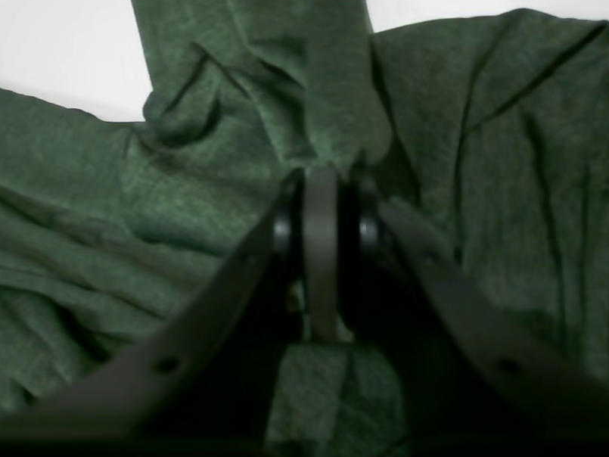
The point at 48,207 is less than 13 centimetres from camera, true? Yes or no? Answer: no
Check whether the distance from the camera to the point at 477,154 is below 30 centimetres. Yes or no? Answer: yes
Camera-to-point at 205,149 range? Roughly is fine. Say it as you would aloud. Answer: nineteen centimetres
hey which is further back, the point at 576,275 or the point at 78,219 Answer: the point at 78,219
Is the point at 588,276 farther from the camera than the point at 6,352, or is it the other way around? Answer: the point at 6,352
